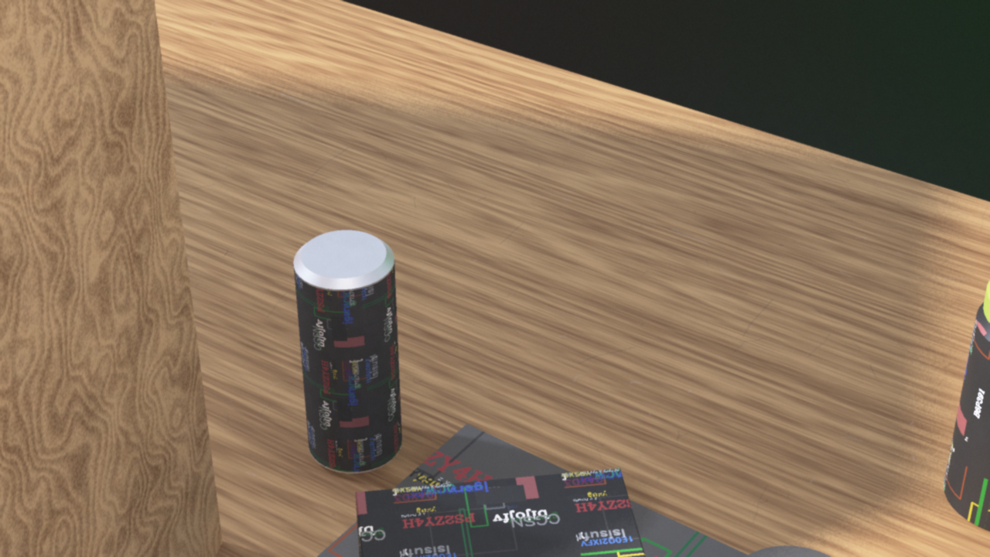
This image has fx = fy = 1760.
Measured from the camera, the surface at [562, 214] is 47 inches away.
The image puts the can @ [349, 350] at a depth of 37 inches.
The difference in camera distance, the surface at [984, 223] minus the surface at [124, 431], is 16 inches.
Depth comparison of the surface at [0, 344] and the surface at [388, 14]: the farther is the surface at [388, 14].
Looking at the surface at [275, 193] and the surface at [399, 415], what sits nearer the lens is the surface at [399, 415].
